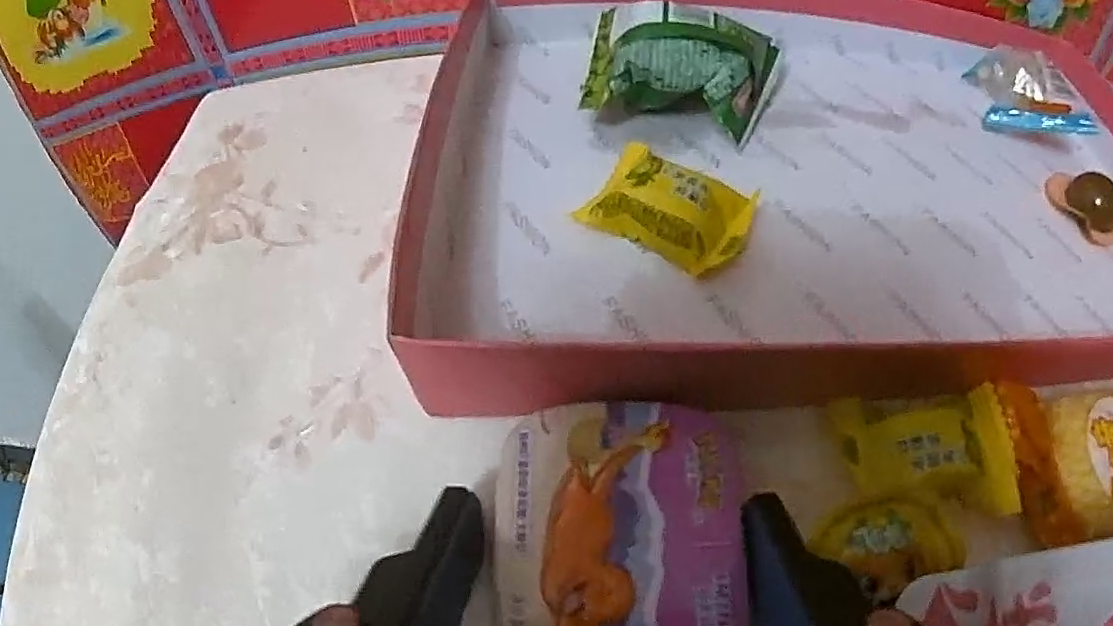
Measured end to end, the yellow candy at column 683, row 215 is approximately 4.0 cm.
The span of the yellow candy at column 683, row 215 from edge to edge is 2.4 cm.
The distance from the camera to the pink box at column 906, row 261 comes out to 16.8 cm.
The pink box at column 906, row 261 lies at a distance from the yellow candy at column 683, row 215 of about 7.4 cm.
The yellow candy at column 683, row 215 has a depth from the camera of 15.1 cm.
